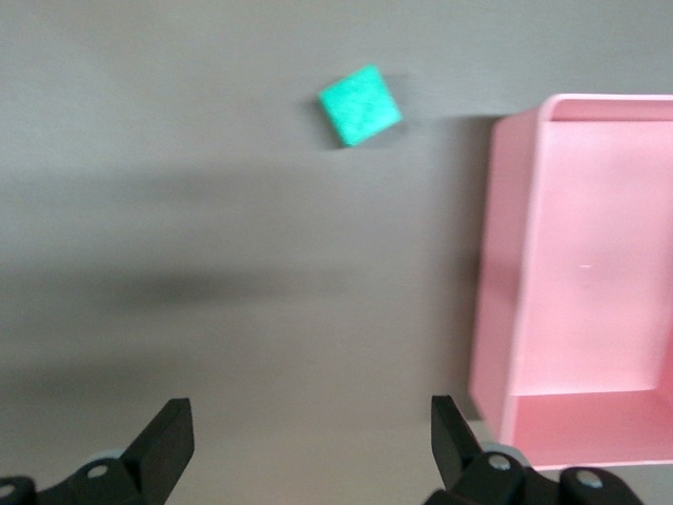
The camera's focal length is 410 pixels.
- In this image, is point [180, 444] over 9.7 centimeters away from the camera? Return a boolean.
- true
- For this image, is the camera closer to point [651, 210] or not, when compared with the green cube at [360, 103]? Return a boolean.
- false
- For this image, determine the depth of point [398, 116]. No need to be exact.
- 32 centimeters
